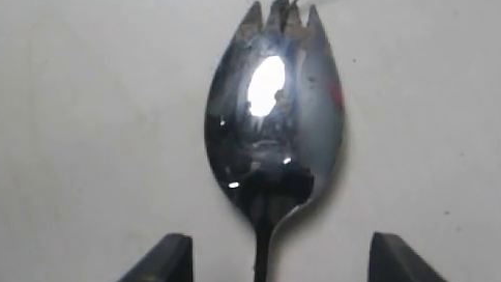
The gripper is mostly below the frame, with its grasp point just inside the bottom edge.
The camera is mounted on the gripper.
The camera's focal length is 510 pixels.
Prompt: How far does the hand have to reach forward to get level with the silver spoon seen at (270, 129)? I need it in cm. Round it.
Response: Looks like 3 cm.

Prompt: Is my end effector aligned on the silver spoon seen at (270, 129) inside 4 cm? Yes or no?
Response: Yes

